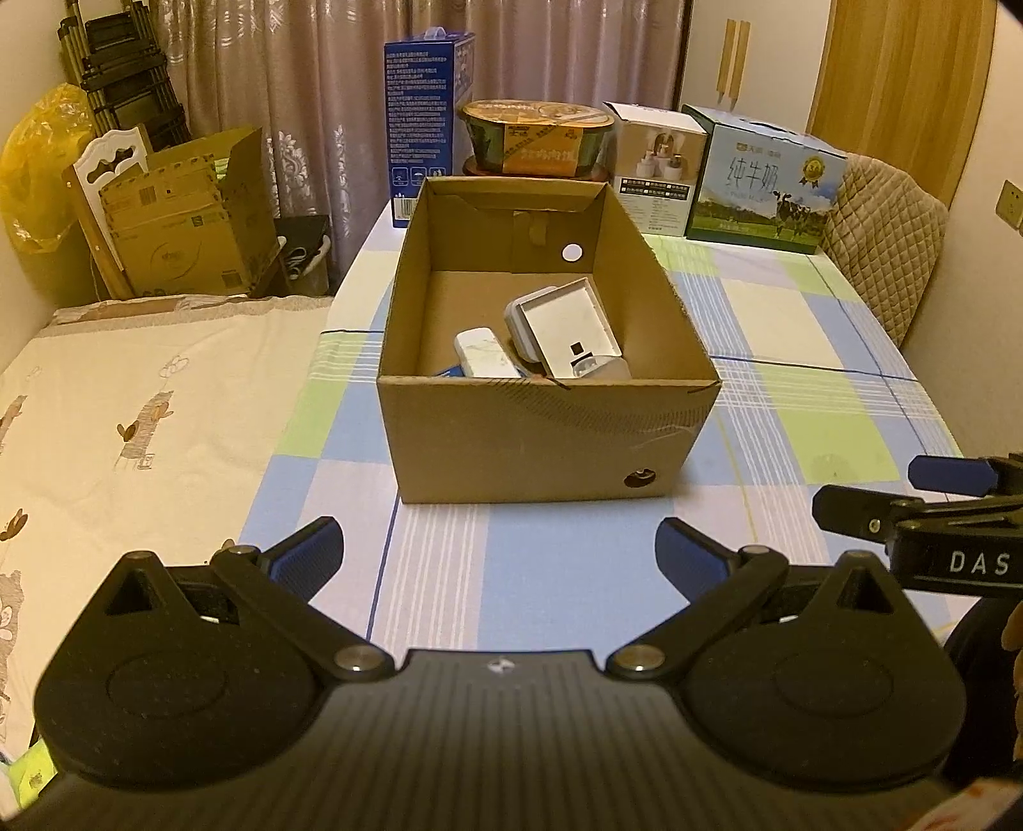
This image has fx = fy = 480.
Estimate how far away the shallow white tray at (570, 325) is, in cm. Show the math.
True size: about 7.8 cm
Edge pixels: (553, 290), (584, 363)
Size in the image = sqrt((584 - 553)^2 + (363 - 290)^2) = 79 px
Depth = focal length * true size / size in the image = 480 * 7.8 / 79 = 47.4 cm
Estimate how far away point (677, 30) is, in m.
1.098
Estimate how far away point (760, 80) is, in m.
0.776
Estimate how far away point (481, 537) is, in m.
0.341
